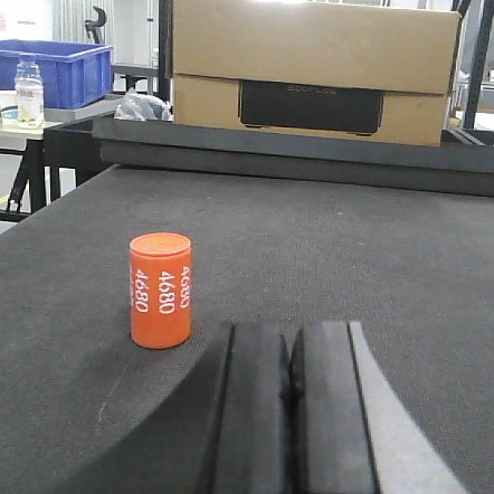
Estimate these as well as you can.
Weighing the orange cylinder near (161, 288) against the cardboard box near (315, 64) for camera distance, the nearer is the orange cylinder.
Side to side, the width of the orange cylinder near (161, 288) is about 4 cm.
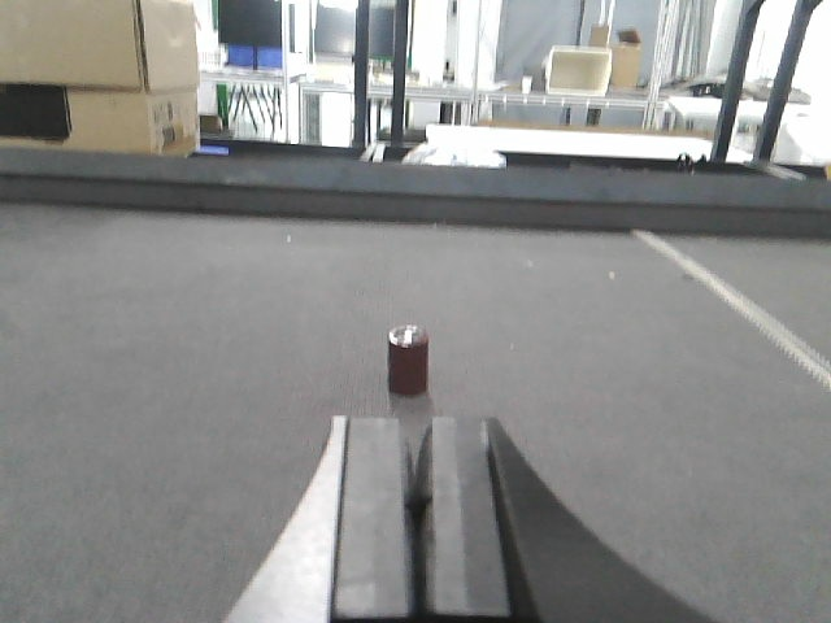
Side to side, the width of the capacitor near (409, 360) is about 3 cm.
